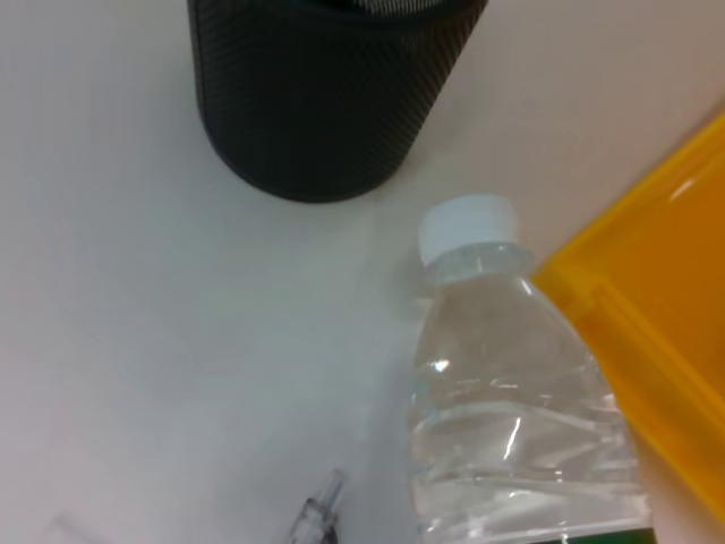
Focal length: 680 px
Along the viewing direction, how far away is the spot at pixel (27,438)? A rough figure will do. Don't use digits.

Twenty centimetres.

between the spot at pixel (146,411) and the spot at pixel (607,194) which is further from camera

The spot at pixel (607,194).

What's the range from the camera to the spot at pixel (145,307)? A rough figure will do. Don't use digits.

Twenty-two centimetres.

